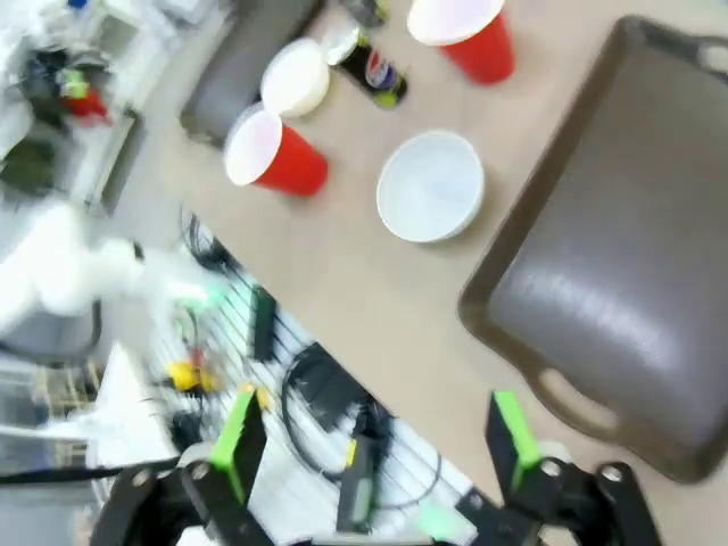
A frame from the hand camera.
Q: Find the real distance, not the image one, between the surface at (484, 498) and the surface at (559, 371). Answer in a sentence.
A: The distance from the surface at (484, 498) to the surface at (559, 371) is 25.8 cm.
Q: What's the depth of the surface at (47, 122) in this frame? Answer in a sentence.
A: The range from the camera to the surface at (47, 122) is 242.0 cm.
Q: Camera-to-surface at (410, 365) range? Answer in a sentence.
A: The camera sees the surface at (410, 365) at a depth of 42.5 cm.
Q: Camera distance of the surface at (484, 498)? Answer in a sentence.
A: The photo places the surface at (484, 498) at a depth of 48.4 cm.
